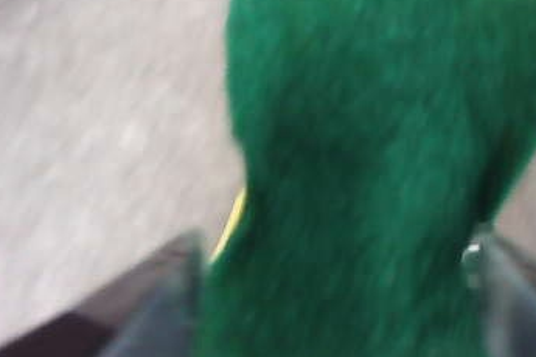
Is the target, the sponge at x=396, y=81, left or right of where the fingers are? Right, judging by the image.
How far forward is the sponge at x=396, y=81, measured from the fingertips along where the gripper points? 17 millimetres or so.
